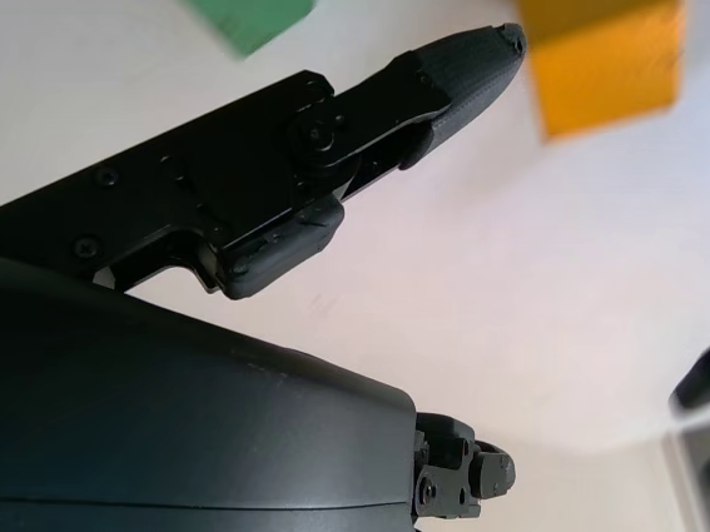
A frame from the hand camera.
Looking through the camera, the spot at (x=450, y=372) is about 23.1 inches away.
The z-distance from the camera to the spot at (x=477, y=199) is 14.0 inches.
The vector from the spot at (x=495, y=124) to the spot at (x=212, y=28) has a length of 6.7 inches.
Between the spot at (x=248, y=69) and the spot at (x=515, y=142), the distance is 6.6 inches.
